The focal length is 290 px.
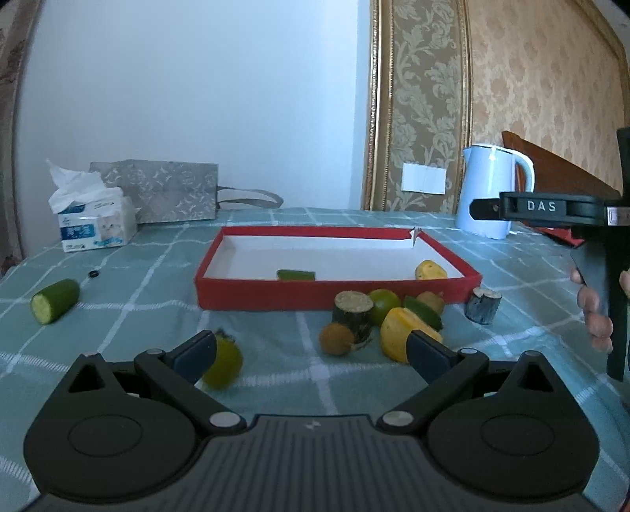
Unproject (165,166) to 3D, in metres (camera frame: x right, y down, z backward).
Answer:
(-0.298, -0.194, -0.523)

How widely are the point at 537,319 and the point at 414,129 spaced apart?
73.9 centimetres

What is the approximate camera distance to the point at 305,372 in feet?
0.667

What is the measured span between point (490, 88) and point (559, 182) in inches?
24.27

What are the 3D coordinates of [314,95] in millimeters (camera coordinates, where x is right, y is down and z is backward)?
(5, -520, -814)

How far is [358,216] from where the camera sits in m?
0.723

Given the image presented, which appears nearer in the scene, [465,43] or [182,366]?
[182,366]

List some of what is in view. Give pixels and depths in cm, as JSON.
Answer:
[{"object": "brown round fruit", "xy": [336, 339], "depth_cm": 21.7}, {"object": "grey bag", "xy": [165, 189], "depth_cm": 53.5}, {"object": "small grey stump", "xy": [482, 309], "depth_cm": 26.8}, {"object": "tissue pack", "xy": [95, 225], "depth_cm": 38.8}, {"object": "green-yellow fruit", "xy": [225, 364], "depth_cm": 17.3}, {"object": "red tray", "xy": [276, 294], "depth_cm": 27.3}]

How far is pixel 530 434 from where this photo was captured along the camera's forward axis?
0.144 feet

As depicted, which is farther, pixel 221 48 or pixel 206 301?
pixel 221 48

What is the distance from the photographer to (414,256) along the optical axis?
45.2cm

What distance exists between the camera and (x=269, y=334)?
247 millimetres

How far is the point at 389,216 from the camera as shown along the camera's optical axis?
0.750m

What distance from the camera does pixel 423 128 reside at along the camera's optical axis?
837 mm

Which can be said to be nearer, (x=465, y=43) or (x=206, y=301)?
(x=206, y=301)

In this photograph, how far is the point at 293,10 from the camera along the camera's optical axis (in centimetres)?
69.0

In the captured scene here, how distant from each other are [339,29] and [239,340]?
985 millimetres

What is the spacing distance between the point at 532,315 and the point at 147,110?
3.379ft
